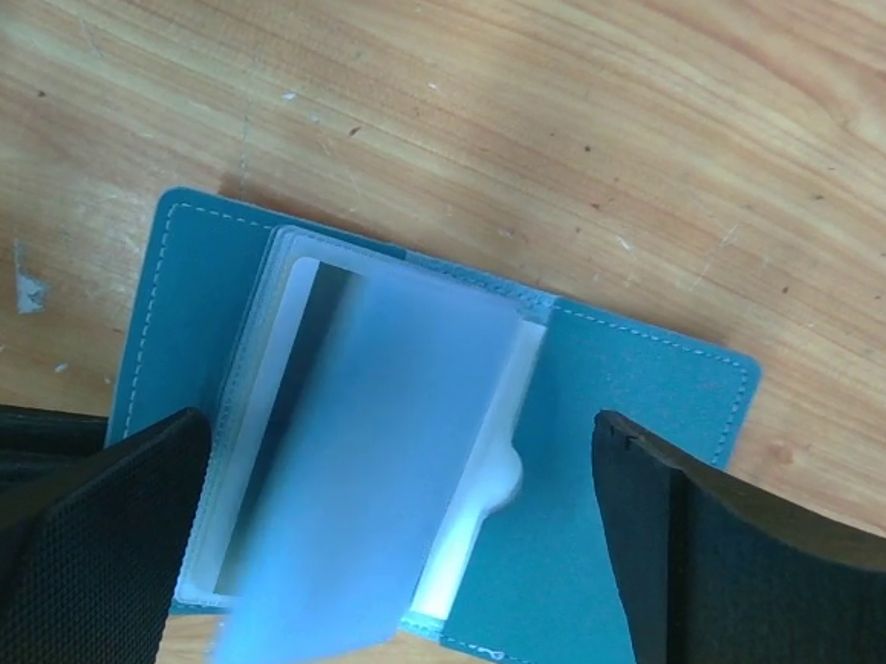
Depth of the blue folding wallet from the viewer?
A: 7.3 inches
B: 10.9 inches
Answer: A: 7.3 inches
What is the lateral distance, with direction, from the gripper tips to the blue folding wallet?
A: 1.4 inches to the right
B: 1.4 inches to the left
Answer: A: 1.4 inches to the right
